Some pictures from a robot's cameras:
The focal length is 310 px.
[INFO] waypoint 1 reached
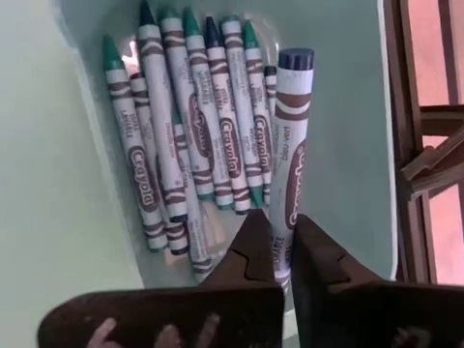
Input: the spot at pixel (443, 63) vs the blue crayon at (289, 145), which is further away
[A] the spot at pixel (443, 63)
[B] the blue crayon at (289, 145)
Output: [A] the spot at pixel (443, 63)
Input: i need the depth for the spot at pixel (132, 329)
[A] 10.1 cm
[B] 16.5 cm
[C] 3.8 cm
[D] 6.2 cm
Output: [C] 3.8 cm
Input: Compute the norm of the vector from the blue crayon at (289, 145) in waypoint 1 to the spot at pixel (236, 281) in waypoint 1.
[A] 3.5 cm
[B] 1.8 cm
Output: [A] 3.5 cm
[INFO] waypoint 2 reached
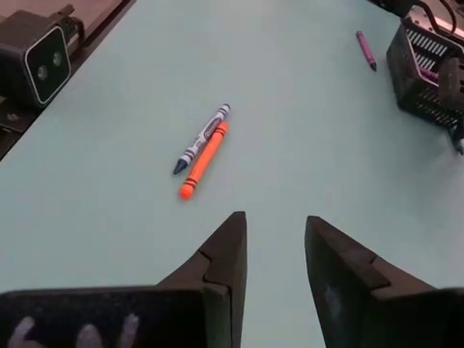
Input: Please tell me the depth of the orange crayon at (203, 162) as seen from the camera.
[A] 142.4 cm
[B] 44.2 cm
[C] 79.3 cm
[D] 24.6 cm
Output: [D] 24.6 cm
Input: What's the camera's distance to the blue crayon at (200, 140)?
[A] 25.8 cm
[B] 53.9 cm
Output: [A] 25.8 cm
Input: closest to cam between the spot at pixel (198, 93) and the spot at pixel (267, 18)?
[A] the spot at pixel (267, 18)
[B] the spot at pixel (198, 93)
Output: [B] the spot at pixel (198, 93)
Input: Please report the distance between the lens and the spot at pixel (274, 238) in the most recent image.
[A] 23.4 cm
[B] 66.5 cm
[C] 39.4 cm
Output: [A] 23.4 cm
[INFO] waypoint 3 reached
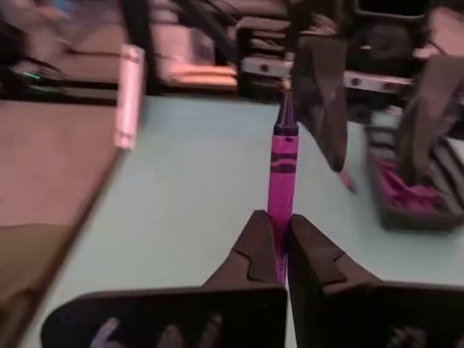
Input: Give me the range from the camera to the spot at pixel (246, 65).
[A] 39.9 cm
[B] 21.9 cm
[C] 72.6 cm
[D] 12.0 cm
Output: [B] 21.9 cm
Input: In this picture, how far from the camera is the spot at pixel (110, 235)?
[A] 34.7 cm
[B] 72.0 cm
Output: [A] 34.7 cm
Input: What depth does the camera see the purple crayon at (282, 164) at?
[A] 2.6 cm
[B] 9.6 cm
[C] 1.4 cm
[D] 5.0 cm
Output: [B] 9.6 cm
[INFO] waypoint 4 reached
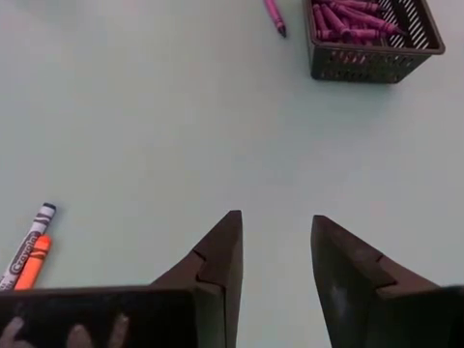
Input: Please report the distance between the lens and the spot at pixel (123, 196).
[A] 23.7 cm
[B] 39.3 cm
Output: [A] 23.7 cm
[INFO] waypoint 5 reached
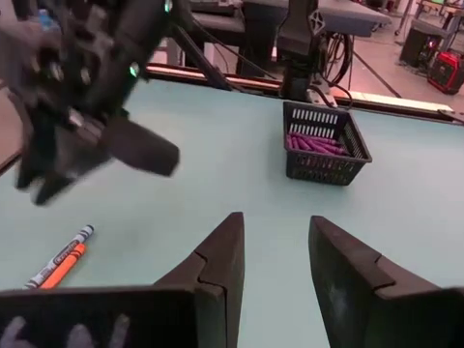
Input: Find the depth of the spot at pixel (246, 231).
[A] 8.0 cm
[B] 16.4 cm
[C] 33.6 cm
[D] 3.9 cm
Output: [C] 33.6 cm
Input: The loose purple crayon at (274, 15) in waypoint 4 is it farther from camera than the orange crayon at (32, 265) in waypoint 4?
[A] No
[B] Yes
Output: [B] Yes
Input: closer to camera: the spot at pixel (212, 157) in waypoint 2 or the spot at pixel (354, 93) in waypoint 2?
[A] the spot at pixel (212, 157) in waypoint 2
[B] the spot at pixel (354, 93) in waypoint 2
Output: [A] the spot at pixel (212, 157) in waypoint 2
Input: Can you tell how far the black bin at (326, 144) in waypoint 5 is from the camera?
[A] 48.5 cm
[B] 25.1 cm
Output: [A] 48.5 cm
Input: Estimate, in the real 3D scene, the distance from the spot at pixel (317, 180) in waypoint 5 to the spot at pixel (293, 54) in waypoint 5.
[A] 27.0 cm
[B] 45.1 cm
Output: [A] 27.0 cm
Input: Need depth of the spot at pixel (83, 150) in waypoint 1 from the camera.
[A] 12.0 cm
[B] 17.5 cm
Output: [A] 12.0 cm
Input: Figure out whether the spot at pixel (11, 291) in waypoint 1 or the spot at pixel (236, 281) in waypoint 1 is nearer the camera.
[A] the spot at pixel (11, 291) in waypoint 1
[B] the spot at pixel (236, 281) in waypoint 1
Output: [B] the spot at pixel (236, 281) in waypoint 1
